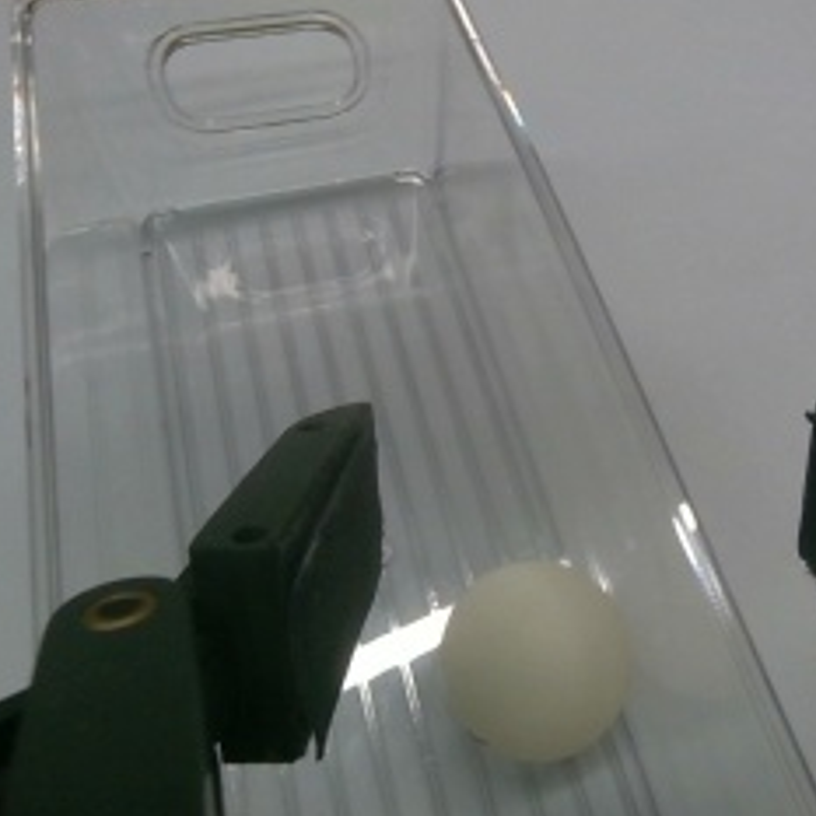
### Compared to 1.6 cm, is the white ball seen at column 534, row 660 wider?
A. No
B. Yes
B.

